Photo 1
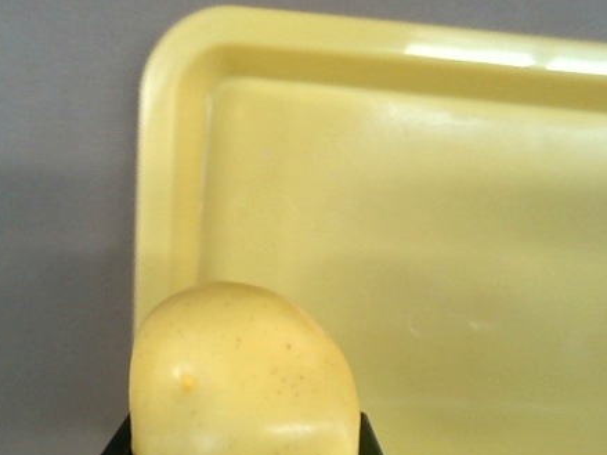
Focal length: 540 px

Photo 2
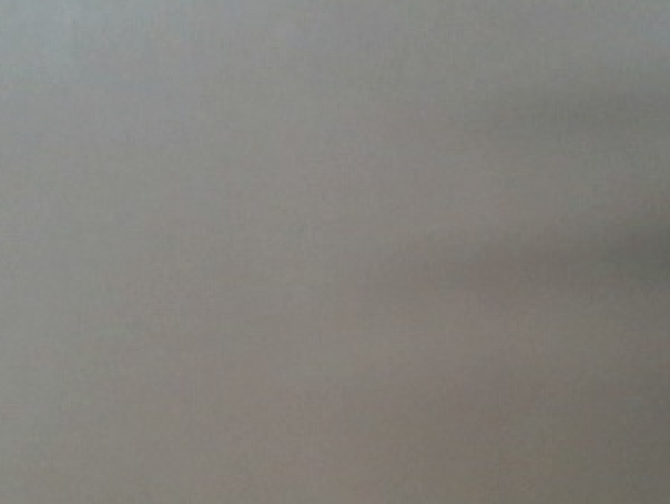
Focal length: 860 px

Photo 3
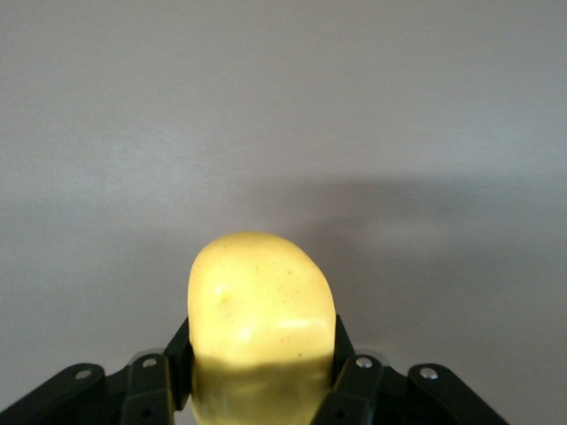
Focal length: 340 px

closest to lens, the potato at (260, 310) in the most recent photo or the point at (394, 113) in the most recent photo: the potato at (260, 310) in the most recent photo
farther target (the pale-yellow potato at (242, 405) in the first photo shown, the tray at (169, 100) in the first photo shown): the tray
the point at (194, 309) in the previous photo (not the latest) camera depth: 65.1 cm
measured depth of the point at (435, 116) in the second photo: 60.8 cm
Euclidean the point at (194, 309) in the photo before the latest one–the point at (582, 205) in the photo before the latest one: 29.6 cm
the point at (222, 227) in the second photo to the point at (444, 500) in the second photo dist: 28.2 cm
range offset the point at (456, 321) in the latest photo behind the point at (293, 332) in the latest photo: 14.0 cm
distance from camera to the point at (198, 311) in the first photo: 12.5 cm
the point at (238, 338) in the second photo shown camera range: 65.6 cm
